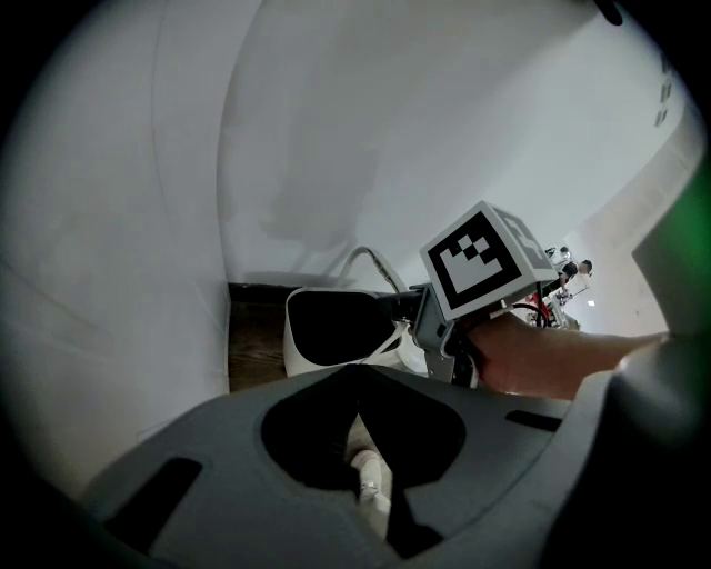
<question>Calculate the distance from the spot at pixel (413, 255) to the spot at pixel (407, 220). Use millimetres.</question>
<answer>I get 134 millimetres.</answer>
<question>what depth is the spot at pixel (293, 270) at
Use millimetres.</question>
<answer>Somewhere near 379 millimetres.</answer>
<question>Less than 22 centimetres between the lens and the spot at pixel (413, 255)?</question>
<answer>No</answer>
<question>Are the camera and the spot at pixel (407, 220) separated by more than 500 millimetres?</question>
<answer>No</answer>
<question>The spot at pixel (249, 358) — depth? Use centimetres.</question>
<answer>38.7 centimetres.</answer>
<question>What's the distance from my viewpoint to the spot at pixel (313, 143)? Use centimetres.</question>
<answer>Depth: 15.9 centimetres.</answer>
